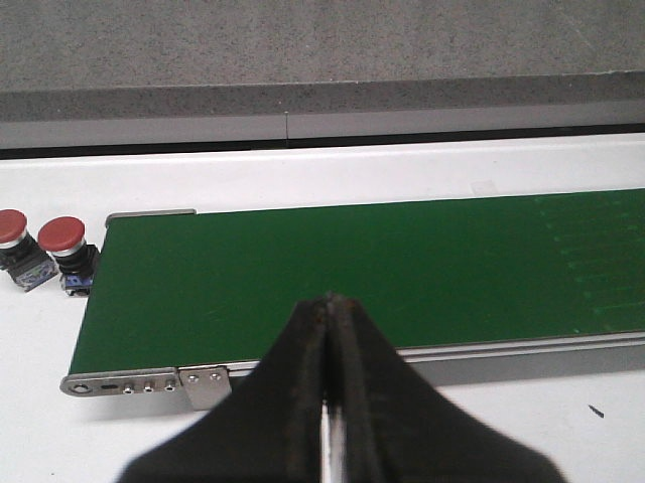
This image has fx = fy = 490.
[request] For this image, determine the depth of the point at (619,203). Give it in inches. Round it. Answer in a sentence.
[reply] The point at (619,203) is at a depth of 18 in.
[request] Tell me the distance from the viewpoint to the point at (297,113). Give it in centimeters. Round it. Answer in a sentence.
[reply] In this image, the depth of the point at (297,113) is roughly 58 cm.
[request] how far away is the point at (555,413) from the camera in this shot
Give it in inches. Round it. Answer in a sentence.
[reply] In camera coordinates, the point at (555,413) has a depth of 16 in.
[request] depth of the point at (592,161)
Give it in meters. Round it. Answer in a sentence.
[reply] The point at (592,161) lies at roughly 0.60 m from the camera.
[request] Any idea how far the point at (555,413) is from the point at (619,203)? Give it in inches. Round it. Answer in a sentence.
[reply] The point at (555,413) and the point at (619,203) are 8 in apart.
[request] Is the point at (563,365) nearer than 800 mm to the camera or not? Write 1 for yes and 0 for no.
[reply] 1
